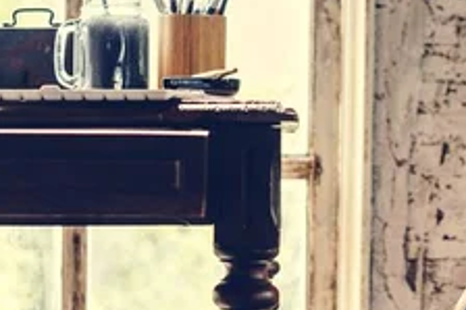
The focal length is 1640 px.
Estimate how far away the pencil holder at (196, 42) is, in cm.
259.4
